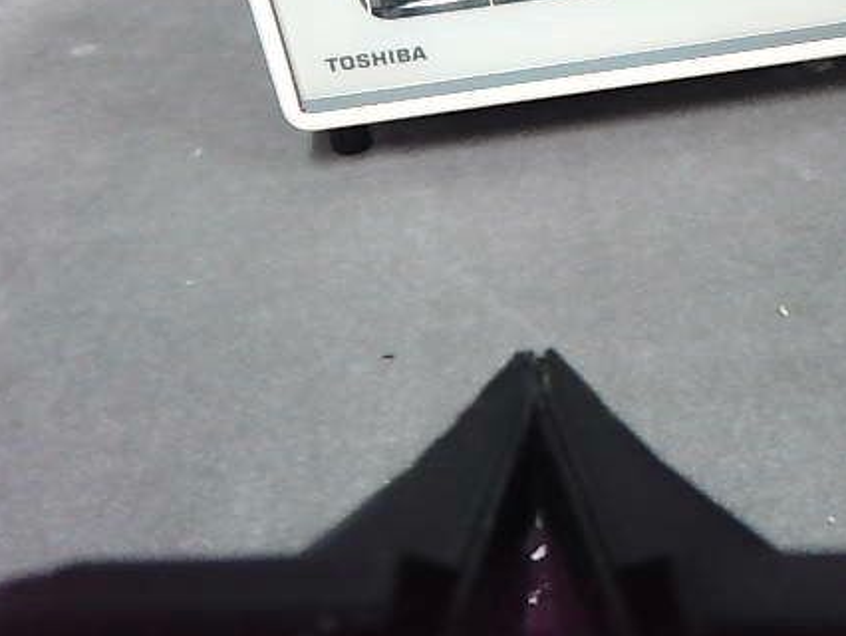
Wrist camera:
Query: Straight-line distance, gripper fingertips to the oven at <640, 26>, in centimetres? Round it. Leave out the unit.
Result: 28
